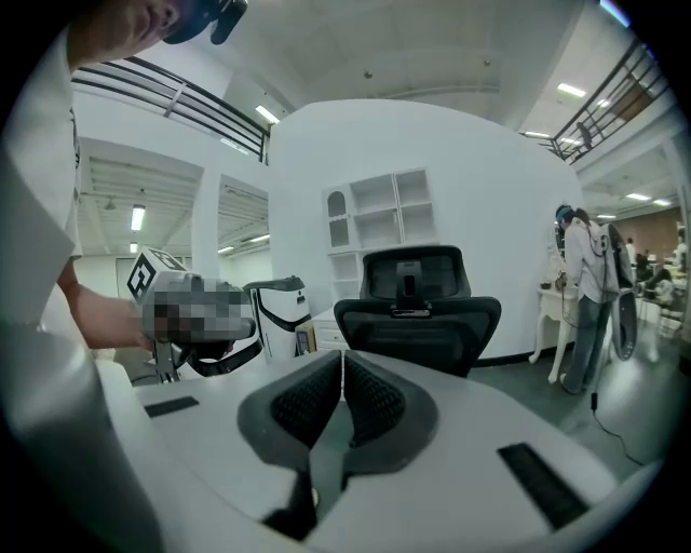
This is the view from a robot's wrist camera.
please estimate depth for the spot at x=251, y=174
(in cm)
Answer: 185.2 cm or so.
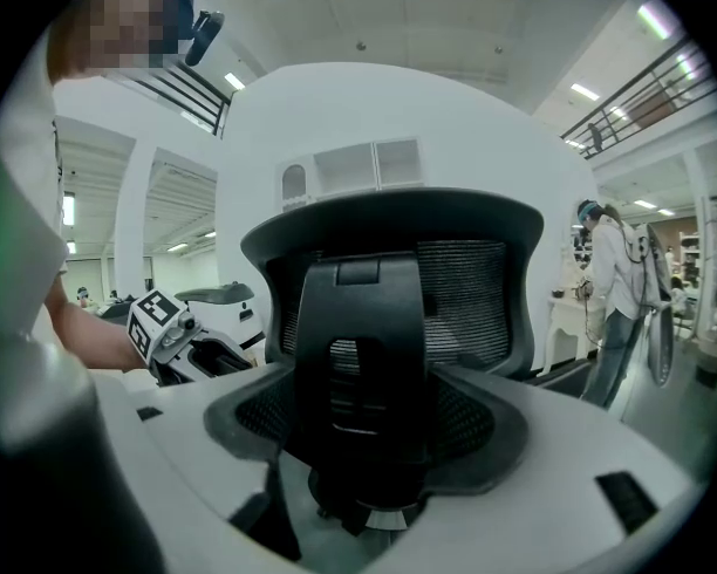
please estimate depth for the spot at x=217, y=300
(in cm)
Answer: 100.4 cm or so.
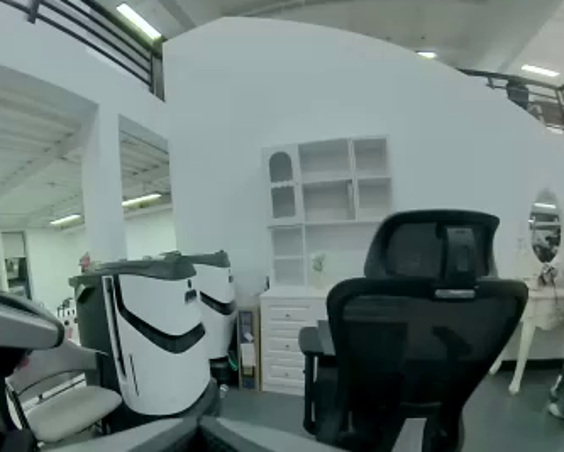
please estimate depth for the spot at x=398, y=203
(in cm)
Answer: 209.2 cm or so.
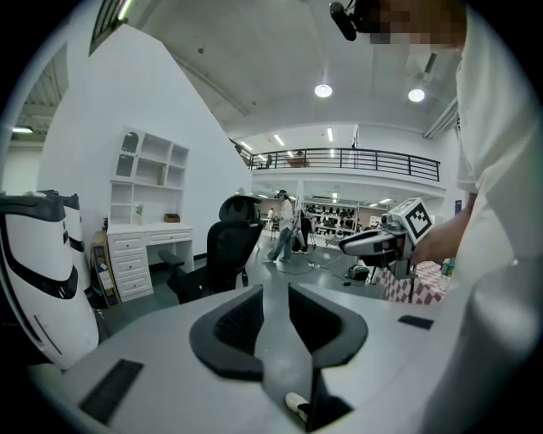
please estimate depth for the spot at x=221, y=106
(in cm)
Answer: 505.5 cm or so.
